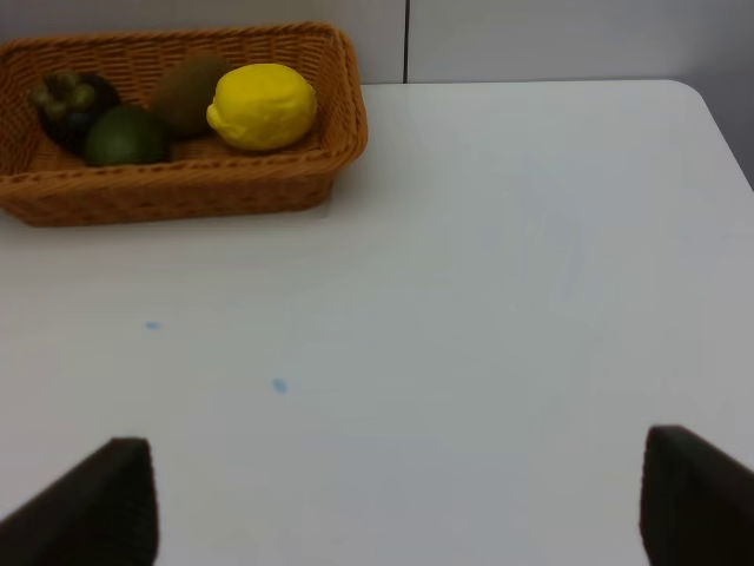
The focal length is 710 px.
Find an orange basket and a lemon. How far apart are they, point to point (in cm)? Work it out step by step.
Orange basket: pixel (210, 179), depth: about 48.1 cm
Lemon: pixel (263, 109), depth: about 54.0 cm
Offset in the image plane: about 6.8 cm
Depth offset = 54.0 - 48.1 = 5.9 cm
Straight-line distance = sqrt(offset in the image plane^2 + depth offset^2) = sqrt(6.8^2 + 5.9^2) = 9.0 cm
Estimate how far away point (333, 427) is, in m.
0.424
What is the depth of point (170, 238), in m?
0.534
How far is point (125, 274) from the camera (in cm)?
51.0
